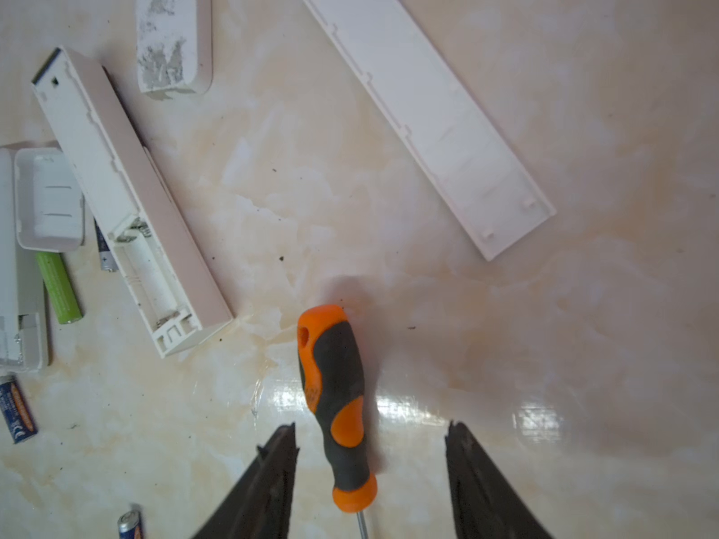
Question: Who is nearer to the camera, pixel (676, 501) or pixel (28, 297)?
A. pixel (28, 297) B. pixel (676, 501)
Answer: B

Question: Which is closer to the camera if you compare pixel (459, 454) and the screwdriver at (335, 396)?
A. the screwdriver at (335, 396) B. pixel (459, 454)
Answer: B

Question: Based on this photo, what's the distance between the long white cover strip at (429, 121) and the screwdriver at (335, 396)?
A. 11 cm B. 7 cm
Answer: A

